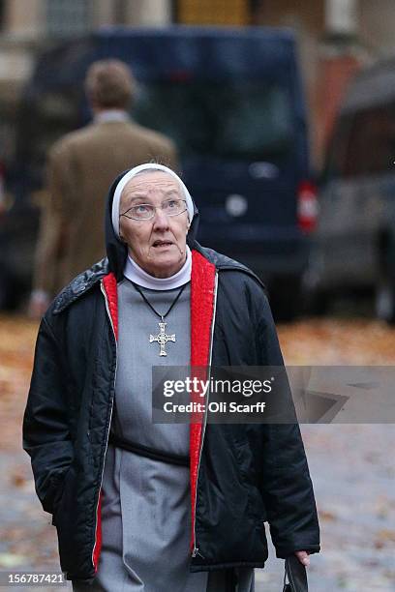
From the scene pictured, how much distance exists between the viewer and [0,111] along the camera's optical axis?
69.5 meters

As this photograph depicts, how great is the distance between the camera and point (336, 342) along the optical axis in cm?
3162

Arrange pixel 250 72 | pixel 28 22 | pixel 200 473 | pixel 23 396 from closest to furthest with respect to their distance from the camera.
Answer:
1. pixel 200 473
2. pixel 23 396
3. pixel 250 72
4. pixel 28 22

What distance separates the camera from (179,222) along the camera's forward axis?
877 centimetres

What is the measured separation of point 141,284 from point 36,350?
289 mm

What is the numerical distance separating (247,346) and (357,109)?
2804 cm

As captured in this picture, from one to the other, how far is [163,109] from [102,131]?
1503cm

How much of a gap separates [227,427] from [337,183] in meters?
28.4

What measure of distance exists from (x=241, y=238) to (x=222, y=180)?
59 centimetres

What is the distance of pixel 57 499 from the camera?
28.4ft

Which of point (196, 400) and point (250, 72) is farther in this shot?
point (250, 72)

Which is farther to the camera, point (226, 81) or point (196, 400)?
point (226, 81)

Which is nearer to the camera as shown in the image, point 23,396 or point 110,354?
point 110,354

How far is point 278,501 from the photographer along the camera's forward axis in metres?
8.59

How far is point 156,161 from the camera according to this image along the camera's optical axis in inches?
359

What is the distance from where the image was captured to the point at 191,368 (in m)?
8.54

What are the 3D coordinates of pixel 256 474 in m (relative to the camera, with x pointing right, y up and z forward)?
(0.13, -0.40, 8.60)

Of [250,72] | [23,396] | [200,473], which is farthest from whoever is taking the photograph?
[250,72]

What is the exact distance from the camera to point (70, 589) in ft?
41.8

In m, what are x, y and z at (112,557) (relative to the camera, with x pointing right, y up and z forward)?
(-0.19, -0.58, 8.55)

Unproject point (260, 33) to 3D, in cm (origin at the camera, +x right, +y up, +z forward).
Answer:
(55, 229, 3367)

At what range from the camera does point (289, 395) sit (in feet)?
28.7

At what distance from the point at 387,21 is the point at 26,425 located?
6773 centimetres
